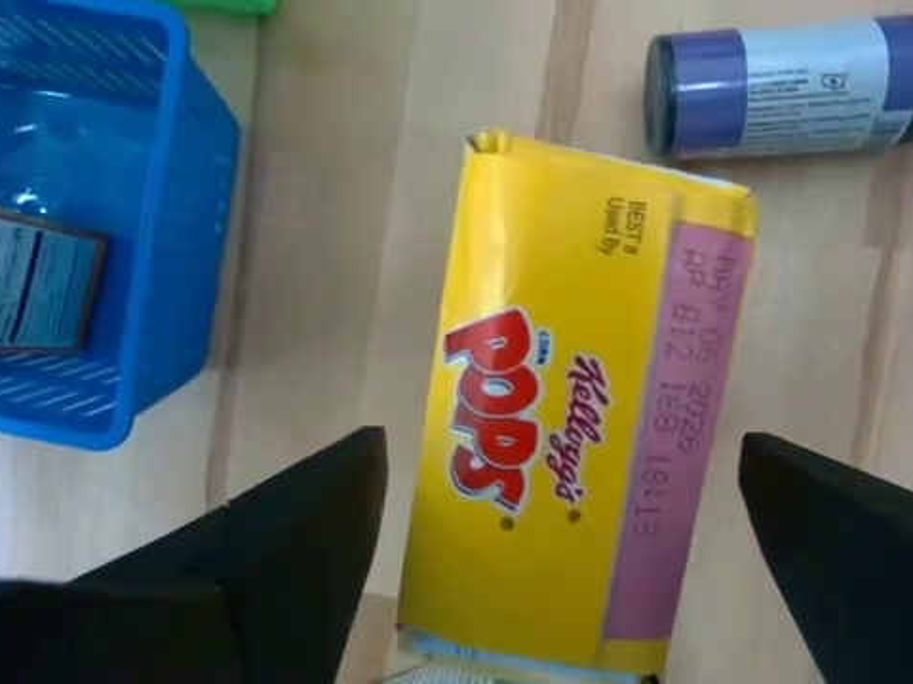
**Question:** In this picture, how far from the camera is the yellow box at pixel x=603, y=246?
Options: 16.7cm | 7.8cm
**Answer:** 7.8cm

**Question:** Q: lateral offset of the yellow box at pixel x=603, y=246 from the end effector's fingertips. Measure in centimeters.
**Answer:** 0.2cm to the right

